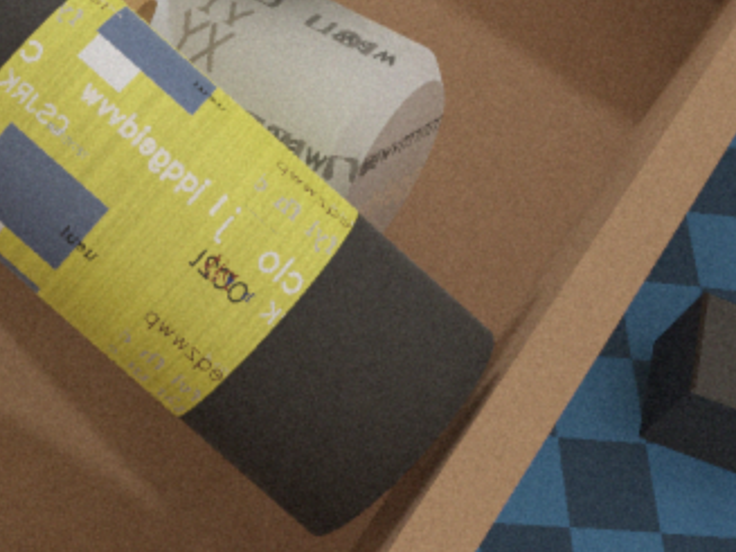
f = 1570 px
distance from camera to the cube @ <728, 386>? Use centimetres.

approximately 44.6cm

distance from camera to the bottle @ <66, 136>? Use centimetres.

approximately 30.8cm

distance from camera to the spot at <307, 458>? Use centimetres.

approximately 32.3cm

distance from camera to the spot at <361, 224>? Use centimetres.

approximately 33.6cm

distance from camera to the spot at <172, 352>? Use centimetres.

approximately 32.0cm

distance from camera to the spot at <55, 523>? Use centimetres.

approximately 39.9cm

